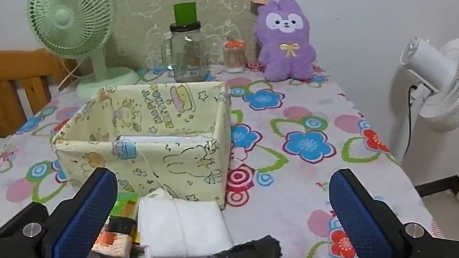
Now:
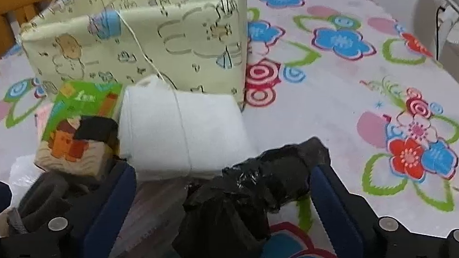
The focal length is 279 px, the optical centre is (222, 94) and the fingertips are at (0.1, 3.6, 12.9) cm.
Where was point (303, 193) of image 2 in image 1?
out of view
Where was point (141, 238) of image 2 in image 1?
out of view
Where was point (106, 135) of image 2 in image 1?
[129, 230]
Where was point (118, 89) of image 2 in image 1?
[135, 198]
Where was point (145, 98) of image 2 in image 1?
[155, 207]
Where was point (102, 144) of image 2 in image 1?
[126, 236]
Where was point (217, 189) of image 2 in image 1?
out of view
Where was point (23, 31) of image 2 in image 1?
[57, 141]
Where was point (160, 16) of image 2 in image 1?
[165, 150]
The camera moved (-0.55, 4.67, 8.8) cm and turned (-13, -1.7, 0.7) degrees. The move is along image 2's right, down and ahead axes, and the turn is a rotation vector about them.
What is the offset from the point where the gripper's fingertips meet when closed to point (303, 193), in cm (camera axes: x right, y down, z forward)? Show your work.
Match in image 1: out of view, so can't triangulate
Depth by eye ≈ 14.8 cm
Right of the camera ≈ 4.7 cm
Down from the camera ≈ 5.7 cm
Offset = (right, down, depth) - fingertips = (4.7, 5.7, 14.8) - (0.1, 3.6, 12.9) = (4.6, 2.1, 1.9) cm
Would the fingertips close on that exact spot? no
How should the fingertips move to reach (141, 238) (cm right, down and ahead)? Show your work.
Match in image 1: out of view, so can't triangulate
Depth by eye ≈ 13.5 cm
Right of the camera ≈ -4.5 cm
Down from the camera ≈ 8.0 cm
Offset = (right, down, depth) - fingertips = (-4.5, 8.0, 13.5) - (0.1, 3.6, 12.9) = (-4.6, 4.4, 0.6) cm
Would the fingertips close on that exact spot? no
